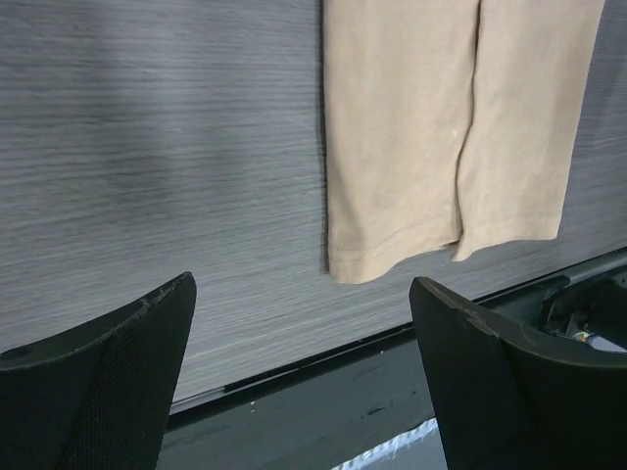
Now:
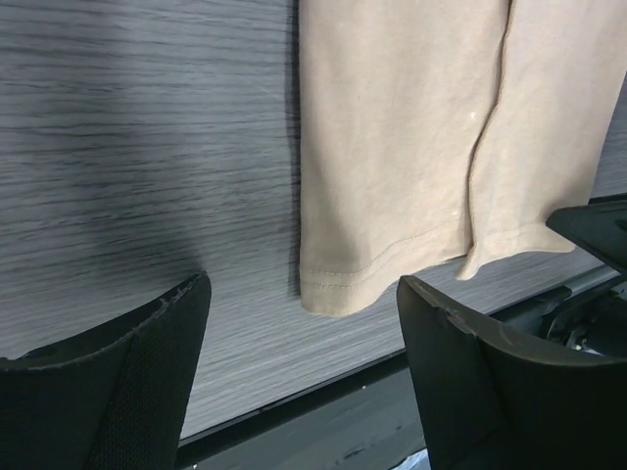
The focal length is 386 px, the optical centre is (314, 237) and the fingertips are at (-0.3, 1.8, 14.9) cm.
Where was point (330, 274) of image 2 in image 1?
[350, 252]
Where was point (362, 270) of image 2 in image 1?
[374, 248]
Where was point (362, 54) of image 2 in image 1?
[367, 96]
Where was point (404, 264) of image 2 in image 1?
[407, 247]
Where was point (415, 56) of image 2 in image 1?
[406, 94]
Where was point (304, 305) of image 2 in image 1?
[332, 276]
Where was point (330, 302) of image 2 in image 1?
[351, 272]
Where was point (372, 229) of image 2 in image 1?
[380, 219]
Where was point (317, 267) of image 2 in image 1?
[341, 247]
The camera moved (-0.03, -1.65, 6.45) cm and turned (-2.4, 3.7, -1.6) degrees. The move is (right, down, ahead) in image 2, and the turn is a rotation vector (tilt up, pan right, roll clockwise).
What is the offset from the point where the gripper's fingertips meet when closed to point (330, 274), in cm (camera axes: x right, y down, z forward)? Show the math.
Same point in image 1: (350, 252)
Lens distortion: small
Without the rotation = (350, 252) rotated by (2.4, -3.7, 1.6) degrees = (325, 236)
Shift in y = 236 - 274 = -38 px
Pixels from centre = 236 - 237 = -1 px
Depth = (focal length × move down - pixels from centre × move ahead) / shift = (386 × (-1.65) - (-1) × 6.45) / (-38) = (-636.9 - (-6.45)) / (-38) = -630.45 / (-38) = 16.6 cm
Right of the camera = (x - centre x) × depth / focal length = (330 - 314) × 16.6 / 386 = 0.7 cm
Down from the camera = (y - centre y) × depth / focal length = (274 - 237) × 16.6 / 386 = 1.6 cm
From the fingertips = (right, down, depth) - fingertips = (0.7, 1.6, 16.6) - (-0.3, 1.8, 14.9) = (1.0, -0.2, 1.7) cm
Is that point where the fingertips would close? maybe
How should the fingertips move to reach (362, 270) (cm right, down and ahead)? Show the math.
Same point in image 1: (374, 248)
Lens distortion: small
Without the rotation = (374, 248) rotated by (2.4, -3.7, 1.6) degrees = (349, 233)
Shift in y = 233 - 270 = -37 px
Pixels from centre = 233 - 237 = -4 px
Depth = (focal length × move down - pixels from centre × move ahead) / shift = (386 × (-1.65) - (-4) × 6.45) / (-37) = (-636.9 - (-25.8)) / (-37) = -611.1 / (-37) = 16.5 cm
Right of the camera = (x - centre x) × depth / focal length = (362 - 314) × 16.5 / 386 = 2.1 cm
Down from the camera = (y - centre y) × depth / focal length = (270 - 237) × 16.5 / 386 = 1.4 cm
From the fingertips = (right, down, depth) - fingertips = (2.1, 1.4, 16.5) - (-0.3, 1.8, 14.9) = (2.4, -0.4, 1.6) cm
Is that point where the fingertips would close? maybe
